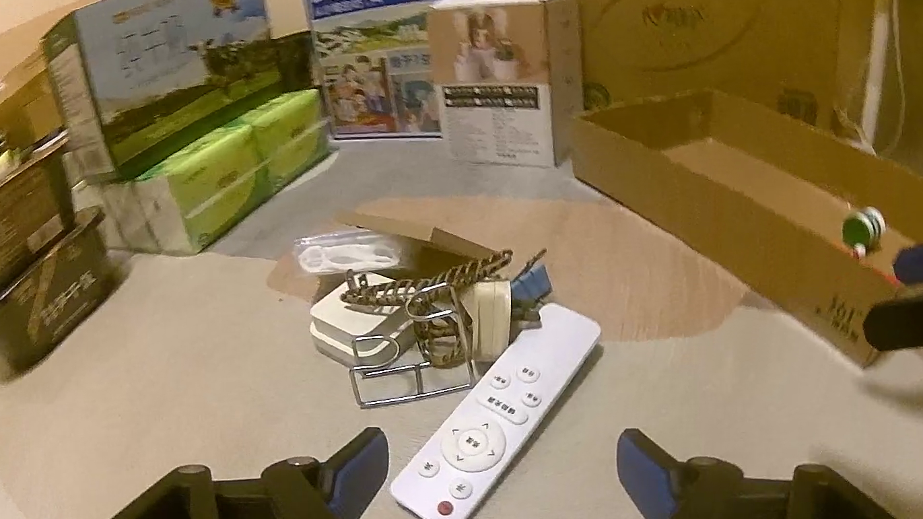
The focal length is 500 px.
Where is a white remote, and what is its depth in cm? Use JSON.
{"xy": [498, 421], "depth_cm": 24.3}
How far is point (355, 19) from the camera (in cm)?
54.5
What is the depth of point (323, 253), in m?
0.332
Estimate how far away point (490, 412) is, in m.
0.247
